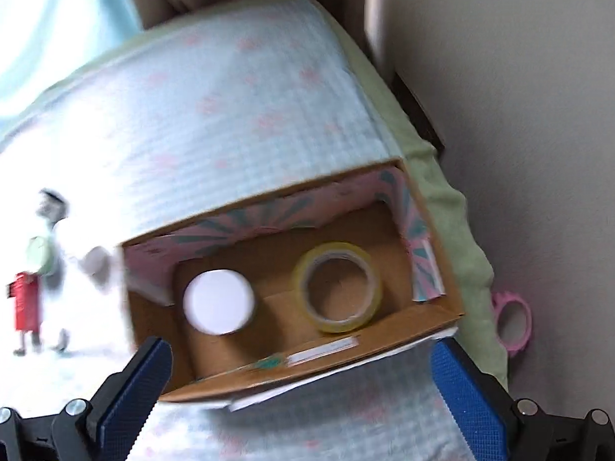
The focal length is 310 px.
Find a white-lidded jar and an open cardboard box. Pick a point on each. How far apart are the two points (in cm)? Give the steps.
White-lidded jar: pixel (219, 301), depth: about 31.2 cm
Open cardboard box: pixel (299, 374), depth: about 25.0 cm
Difference in the image plane: about 9.9 cm
Depth difference = 31.2 - 25.0 = 6.2 cm
Total distance = sqrt(difference in the image plane^2 + depth difference^2) = sqrt(9.9^2 + 6.2^2) = 11.7 cm
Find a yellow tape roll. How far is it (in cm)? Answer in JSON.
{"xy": [337, 287], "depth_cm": 35.8}
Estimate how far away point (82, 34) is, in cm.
56.8
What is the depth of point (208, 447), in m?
0.33
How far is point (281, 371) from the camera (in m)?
0.26
